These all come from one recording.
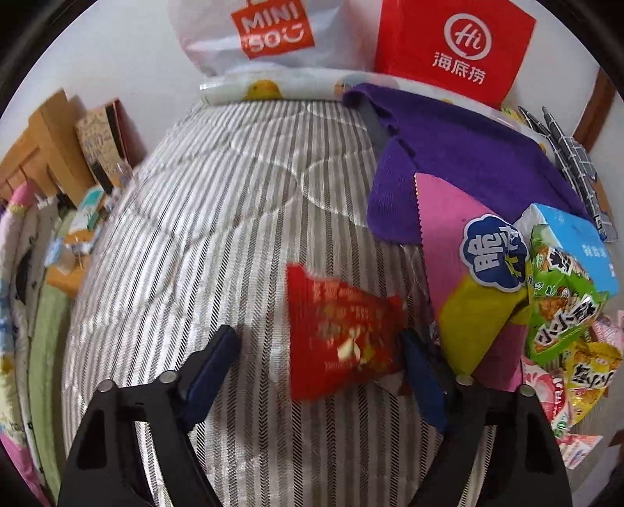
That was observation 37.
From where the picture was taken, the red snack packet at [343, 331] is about 96 millimetres away.
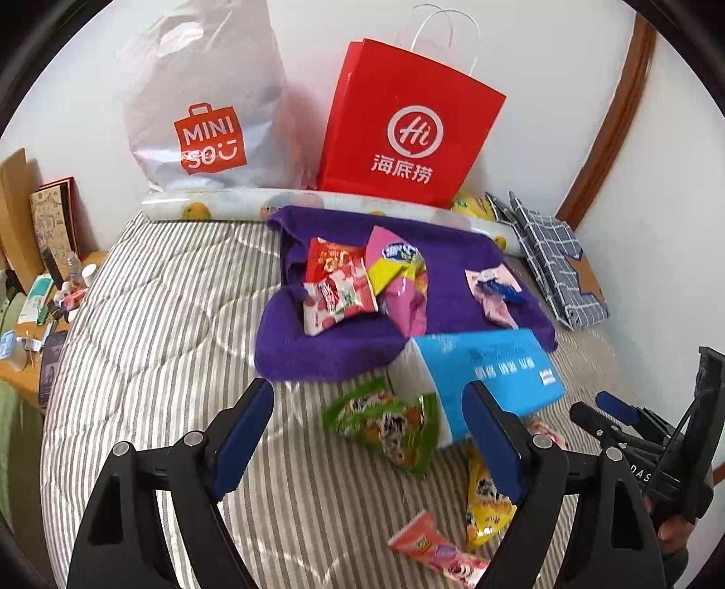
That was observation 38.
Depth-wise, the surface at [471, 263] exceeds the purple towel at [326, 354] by 205 millimetres.
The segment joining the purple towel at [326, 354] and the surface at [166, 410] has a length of 139 millimetres.
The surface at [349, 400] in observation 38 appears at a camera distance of 199 millimetres.
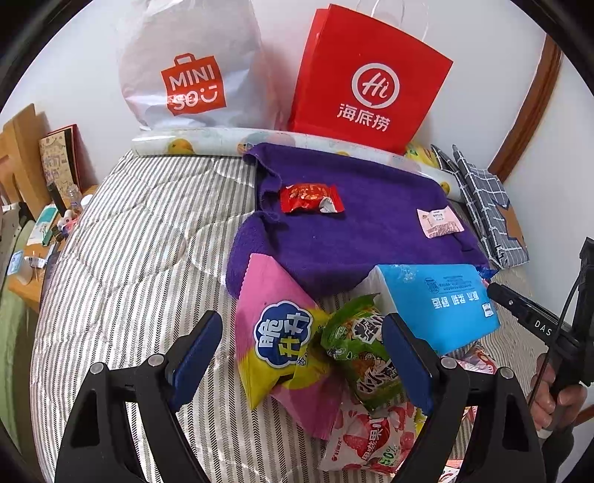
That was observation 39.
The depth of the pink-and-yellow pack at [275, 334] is 120 millimetres.
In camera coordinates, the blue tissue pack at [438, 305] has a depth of 161 millimetres.
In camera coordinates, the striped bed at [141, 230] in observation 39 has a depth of 205 millimetres.
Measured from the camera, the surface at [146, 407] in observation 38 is 158 millimetres away.
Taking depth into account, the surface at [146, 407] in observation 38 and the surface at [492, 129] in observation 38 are 706 millimetres apart.
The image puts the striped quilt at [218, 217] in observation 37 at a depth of 156 millimetres.
